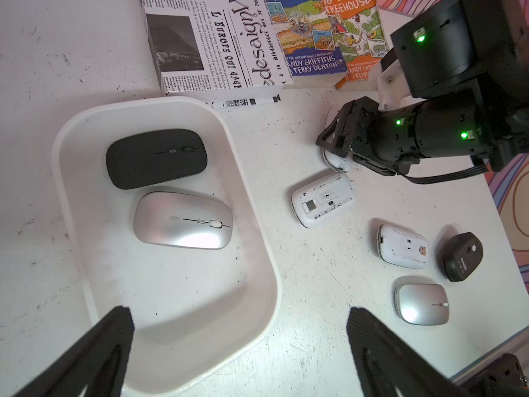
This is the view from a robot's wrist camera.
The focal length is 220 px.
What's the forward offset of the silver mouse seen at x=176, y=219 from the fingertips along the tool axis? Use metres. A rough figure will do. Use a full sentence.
Ignoring sideways offset, the silver mouse seen at x=176, y=219 is ahead of the fingertips along the gripper's axis by 0.15 metres.

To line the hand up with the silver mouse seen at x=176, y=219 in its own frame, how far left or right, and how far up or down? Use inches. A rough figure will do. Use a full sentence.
The alignment correction needed for the silver mouse seen at x=176, y=219 in the end effector's frame is 3 inches to the left and 2 inches down.

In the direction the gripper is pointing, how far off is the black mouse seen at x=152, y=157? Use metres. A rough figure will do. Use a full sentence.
To be level with the black mouse seen at x=152, y=157, the gripper must still advance 0.18 metres.

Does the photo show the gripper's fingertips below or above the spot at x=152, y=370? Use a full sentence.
In the photo, the gripper's fingertips are above the spot at x=152, y=370.

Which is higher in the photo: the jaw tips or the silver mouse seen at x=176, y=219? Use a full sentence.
The silver mouse seen at x=176, y=219 is higher in the photo.

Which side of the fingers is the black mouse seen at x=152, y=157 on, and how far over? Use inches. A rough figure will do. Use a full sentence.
The side offset from the fingertips to the black mouse seen at x=152, y=157 works out to 4 inches to the left.

